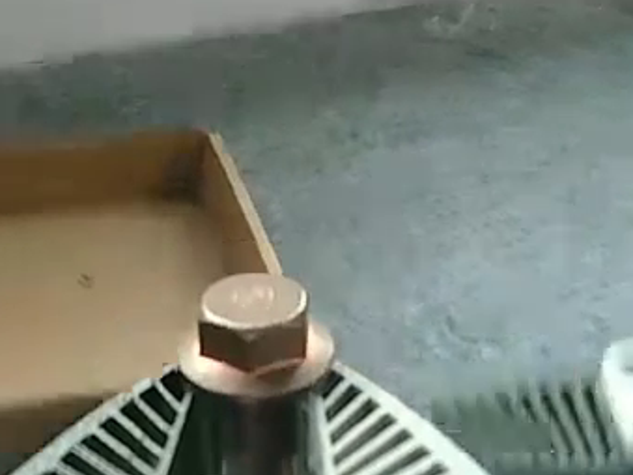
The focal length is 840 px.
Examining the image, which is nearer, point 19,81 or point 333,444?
point 333,444

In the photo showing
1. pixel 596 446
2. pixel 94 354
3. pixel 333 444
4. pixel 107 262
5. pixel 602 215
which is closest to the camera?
pixel 333 444

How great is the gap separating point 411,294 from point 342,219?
2.16 inches

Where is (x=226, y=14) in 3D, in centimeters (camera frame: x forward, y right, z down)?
(57.6, -6.1, -15.3)

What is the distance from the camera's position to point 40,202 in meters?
0.375

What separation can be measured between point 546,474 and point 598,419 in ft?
0.038

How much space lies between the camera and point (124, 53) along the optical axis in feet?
1.639

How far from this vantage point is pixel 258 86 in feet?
1.592

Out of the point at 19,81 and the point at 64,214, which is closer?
the point at 64,214

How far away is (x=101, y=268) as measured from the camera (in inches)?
13.68

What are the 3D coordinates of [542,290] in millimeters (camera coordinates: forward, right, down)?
(383, 100, 24)

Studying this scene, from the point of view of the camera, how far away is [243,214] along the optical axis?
0.362 meters

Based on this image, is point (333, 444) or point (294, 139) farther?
point (294, 139)

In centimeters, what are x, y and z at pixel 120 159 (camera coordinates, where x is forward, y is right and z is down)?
(38.8, -9.2, -3.6)

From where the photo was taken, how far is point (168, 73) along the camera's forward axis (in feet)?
1.595

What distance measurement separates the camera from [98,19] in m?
0.525

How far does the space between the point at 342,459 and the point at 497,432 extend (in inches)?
1.78

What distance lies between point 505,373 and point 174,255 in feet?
0.474

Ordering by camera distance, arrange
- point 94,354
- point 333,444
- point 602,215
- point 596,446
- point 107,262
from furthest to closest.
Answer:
point 602,215 > point 107,262 > point 94,354 > point 596,446 > point 333,444

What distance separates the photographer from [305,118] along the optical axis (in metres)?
0.466

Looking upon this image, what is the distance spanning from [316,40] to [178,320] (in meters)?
0.264

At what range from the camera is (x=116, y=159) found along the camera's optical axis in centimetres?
38.8

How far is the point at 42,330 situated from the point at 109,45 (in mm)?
275
